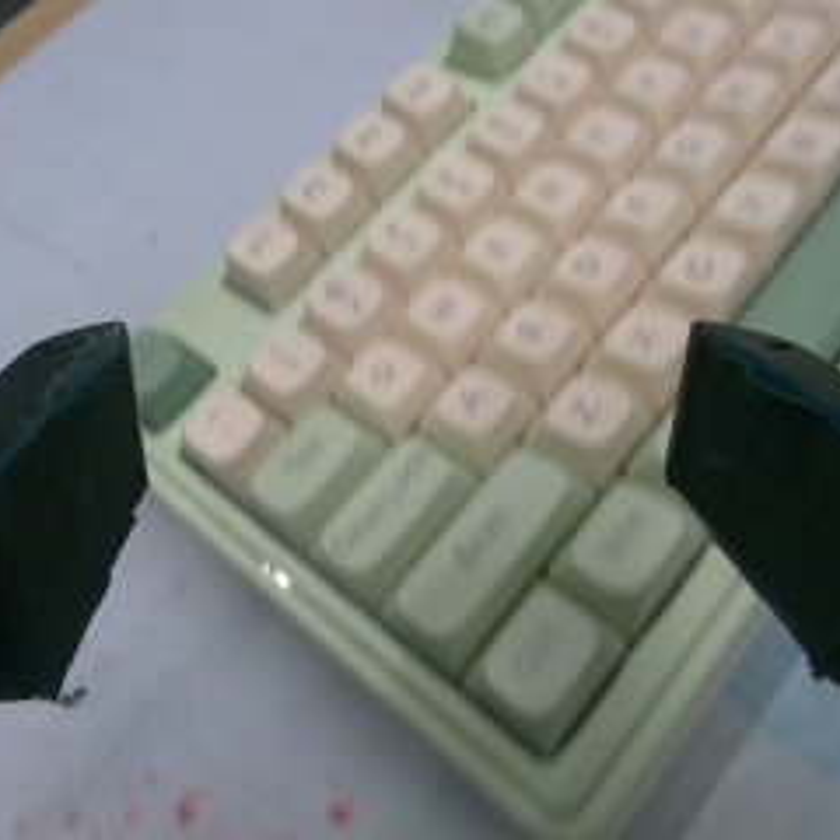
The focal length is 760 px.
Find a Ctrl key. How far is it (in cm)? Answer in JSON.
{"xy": [554, 652], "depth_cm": 11.8}
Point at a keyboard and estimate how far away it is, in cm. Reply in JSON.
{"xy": [638, 166], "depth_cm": 16.8}
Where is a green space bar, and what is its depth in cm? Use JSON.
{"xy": [838, 271], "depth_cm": 13.8}
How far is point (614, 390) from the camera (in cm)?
13.7
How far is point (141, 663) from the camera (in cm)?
17.1
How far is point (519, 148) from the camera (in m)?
0.172
